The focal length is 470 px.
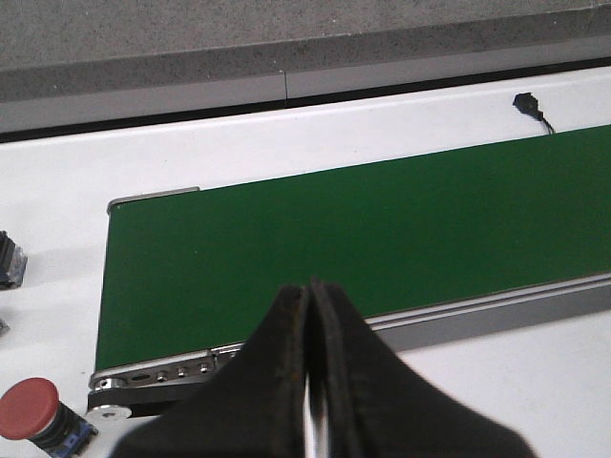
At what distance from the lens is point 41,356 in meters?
0.389

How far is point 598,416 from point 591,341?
0.062 m

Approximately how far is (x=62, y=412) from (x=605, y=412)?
38.9 centimetres

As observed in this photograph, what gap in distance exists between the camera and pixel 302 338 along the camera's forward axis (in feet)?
0.297

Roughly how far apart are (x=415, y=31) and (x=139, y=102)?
1.083 feet

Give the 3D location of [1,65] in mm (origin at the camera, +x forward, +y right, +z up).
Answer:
(496, -321, 150)

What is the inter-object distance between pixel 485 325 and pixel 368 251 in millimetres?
113

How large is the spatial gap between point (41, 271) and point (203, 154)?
0.204 meters

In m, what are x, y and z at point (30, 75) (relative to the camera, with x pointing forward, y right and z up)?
(0.503, -0.295, 0.141)

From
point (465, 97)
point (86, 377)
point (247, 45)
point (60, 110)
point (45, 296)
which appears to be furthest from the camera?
point (465, 97)

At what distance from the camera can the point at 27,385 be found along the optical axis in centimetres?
30.1

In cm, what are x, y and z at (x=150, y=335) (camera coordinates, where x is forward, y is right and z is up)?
(32.7, -10.8, -8.9)

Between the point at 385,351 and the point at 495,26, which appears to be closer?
the point at 385,351

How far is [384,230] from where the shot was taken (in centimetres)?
38.3

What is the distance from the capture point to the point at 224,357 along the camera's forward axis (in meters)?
0.322

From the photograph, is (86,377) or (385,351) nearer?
(385,351)

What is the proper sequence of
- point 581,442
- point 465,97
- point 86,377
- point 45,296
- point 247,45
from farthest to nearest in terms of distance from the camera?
point 465,97 > point 247,45 > point 45,296 > point 86,377 > point 581,442

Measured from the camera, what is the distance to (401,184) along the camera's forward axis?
41.4 centimetres

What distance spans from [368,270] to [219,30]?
0.339 m

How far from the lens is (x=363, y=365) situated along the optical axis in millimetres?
78

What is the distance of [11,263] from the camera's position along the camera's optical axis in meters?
0.422

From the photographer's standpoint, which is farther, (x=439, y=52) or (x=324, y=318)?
(x=439, y=52)

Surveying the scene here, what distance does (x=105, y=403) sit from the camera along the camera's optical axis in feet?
0.967
